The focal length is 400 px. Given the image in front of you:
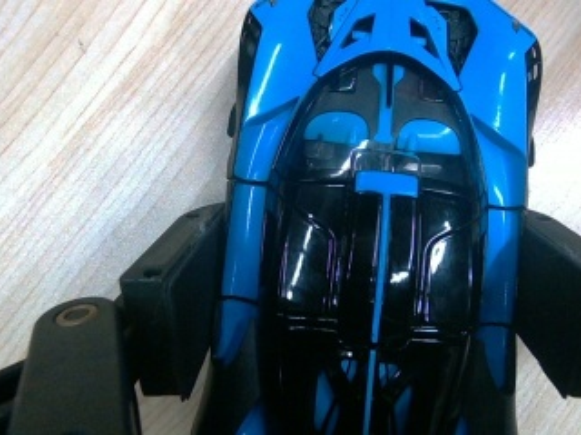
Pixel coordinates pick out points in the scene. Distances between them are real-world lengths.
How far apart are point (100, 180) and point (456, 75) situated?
0.10m

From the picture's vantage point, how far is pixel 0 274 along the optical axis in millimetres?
114

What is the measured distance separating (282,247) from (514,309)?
4.6cm

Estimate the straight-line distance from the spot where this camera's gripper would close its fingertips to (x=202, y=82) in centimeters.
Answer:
6.4

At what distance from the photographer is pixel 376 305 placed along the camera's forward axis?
6.5cm

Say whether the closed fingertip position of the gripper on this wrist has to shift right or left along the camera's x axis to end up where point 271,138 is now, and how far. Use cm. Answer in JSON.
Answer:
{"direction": "left", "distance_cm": 2.3}

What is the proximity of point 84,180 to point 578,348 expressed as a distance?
0.399 feet

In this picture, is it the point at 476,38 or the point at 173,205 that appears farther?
the point at 173,205

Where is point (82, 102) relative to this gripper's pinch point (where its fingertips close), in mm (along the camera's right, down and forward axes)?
(-78, -40, 5)

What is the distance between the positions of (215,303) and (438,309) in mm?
43

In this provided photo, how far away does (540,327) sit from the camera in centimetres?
7.0

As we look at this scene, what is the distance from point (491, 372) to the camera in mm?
68

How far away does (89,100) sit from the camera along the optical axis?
0.12m

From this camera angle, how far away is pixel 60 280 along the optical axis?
11.2 centimetres

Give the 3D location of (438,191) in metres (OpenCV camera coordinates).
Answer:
(0.027, -0.005, 0.069)

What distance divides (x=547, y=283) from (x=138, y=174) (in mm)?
102

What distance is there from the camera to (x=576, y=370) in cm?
6.1

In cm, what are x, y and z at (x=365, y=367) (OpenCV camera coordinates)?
(1.3, 2.5, 6.5)

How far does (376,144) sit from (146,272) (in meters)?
0.05

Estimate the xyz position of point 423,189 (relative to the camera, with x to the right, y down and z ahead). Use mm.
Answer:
(24, -5, 68)

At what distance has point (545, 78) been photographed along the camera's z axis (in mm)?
105

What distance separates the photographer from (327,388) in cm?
6.6

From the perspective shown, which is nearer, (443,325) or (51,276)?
(443,325)

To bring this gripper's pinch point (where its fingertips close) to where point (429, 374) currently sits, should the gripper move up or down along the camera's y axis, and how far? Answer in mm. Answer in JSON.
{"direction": "down", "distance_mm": 19}
